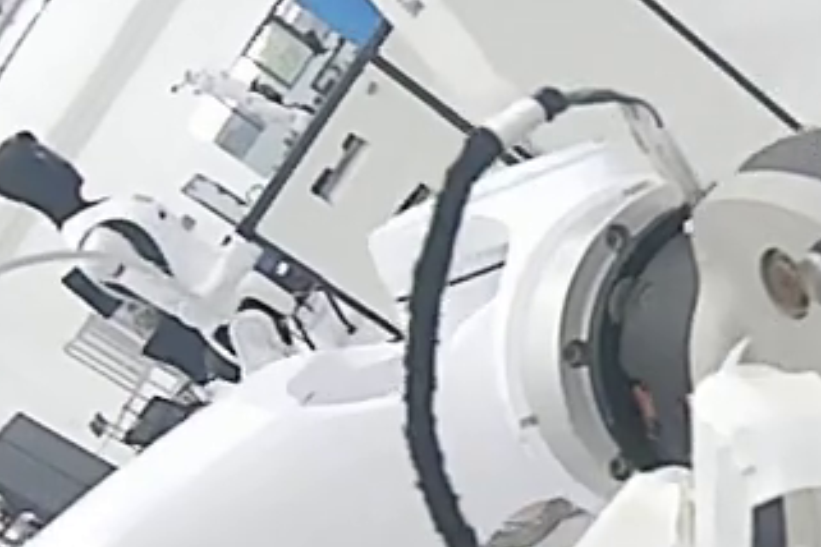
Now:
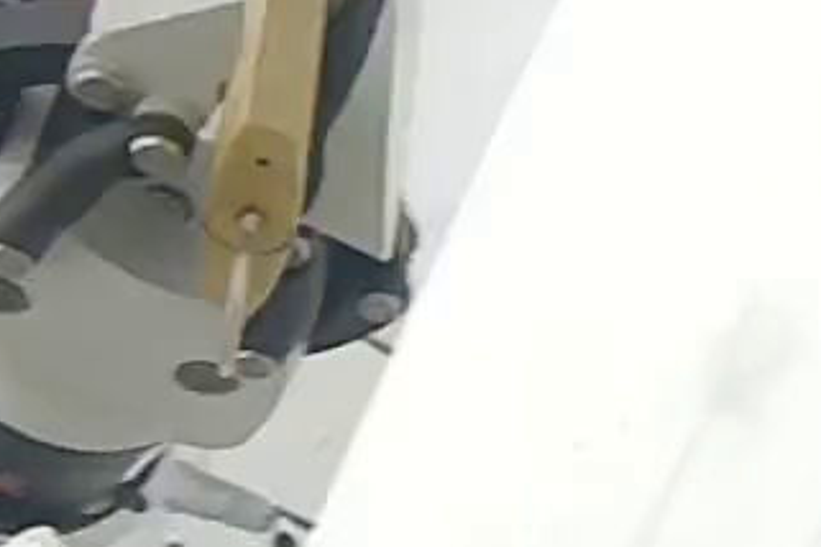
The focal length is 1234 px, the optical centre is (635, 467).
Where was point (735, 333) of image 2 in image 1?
out of view
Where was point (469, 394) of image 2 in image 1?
out of view
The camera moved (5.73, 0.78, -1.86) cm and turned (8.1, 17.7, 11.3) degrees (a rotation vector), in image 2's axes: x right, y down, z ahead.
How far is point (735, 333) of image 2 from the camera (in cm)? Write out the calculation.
Same point in image 1: out of view, so can't triangulate
Depth ≈ 38.8 cm
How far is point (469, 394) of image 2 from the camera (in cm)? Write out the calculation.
Same point in image 1: out of view, so can't triangulate
Depth ≈ 51.2 cm
